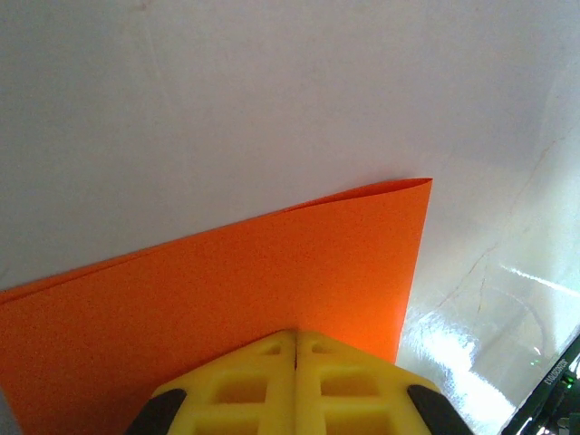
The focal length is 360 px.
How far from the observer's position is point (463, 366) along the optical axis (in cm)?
18.9

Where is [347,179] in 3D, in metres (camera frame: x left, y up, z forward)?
(-0.014, 0.009, 0.085)

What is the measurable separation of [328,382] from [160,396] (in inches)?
1.26

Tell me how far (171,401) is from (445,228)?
10.1 cm

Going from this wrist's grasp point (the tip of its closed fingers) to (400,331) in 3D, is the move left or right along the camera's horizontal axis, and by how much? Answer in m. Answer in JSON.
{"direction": "right", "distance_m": 0.038}

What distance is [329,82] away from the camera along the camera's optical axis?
72 millimetres

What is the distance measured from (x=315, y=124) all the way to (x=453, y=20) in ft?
0.162

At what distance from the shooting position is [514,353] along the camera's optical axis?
25.0 cm

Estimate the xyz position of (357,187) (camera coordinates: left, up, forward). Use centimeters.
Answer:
(-1.7, 0.7, 8.9)

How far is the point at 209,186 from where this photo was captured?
0.211ft

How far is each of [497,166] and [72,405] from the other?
0.145 m

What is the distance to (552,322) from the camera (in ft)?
0.947

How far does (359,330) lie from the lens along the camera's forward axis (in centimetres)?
10.9

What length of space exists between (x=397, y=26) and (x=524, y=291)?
0.194m

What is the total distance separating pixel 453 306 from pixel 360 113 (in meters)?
0.109

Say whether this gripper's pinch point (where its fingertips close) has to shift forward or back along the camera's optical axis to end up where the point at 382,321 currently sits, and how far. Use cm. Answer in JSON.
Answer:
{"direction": "forward", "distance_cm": 2.2}

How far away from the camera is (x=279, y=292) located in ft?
0.275

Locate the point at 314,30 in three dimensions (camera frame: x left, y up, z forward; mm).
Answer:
(-5, 35, 66)

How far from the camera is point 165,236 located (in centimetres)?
6.2

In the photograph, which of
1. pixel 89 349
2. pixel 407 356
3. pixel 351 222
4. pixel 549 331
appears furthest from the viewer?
pixel 549 331

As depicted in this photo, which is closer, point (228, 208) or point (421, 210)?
point (228, 208)

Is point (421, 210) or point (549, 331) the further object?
point (549, 331)

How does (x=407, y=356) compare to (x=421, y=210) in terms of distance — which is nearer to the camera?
(x=421, y=210)

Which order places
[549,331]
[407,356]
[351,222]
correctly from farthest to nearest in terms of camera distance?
[549,331]
[407,356]
[351,222]

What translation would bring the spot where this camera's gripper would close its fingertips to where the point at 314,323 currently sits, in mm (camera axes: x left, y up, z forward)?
(-5, 6, 2)

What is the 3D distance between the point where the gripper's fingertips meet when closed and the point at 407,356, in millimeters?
69

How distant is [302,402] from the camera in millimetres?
60
